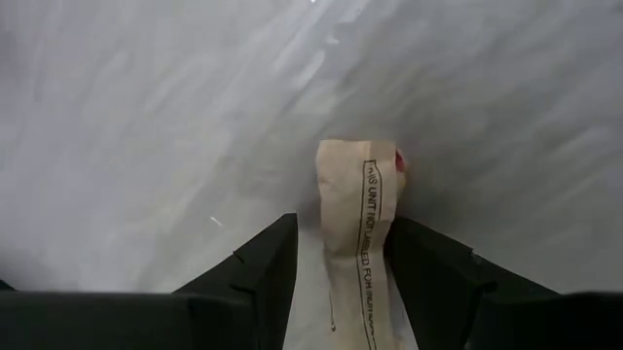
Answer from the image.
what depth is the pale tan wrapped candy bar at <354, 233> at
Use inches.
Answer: 3.7 in
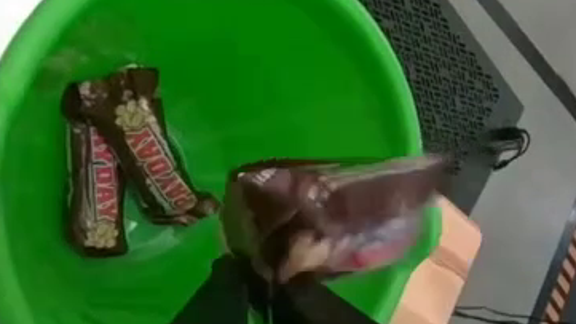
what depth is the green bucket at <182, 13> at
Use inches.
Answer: 7.8 in
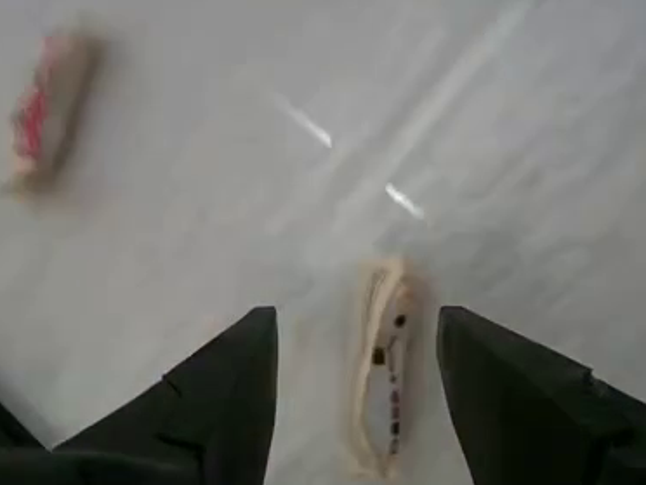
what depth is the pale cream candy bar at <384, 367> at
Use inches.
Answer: 8.0 in
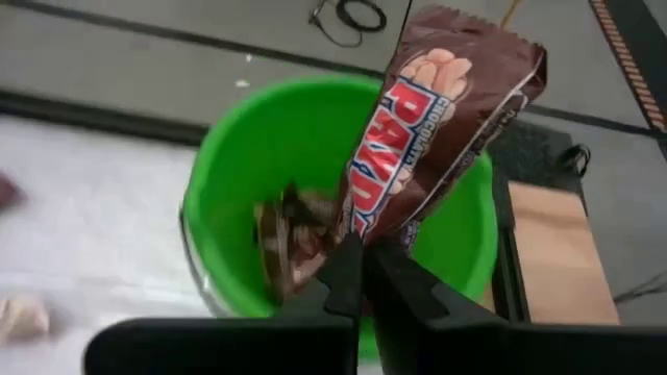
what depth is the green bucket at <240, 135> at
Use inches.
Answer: 8.0 in
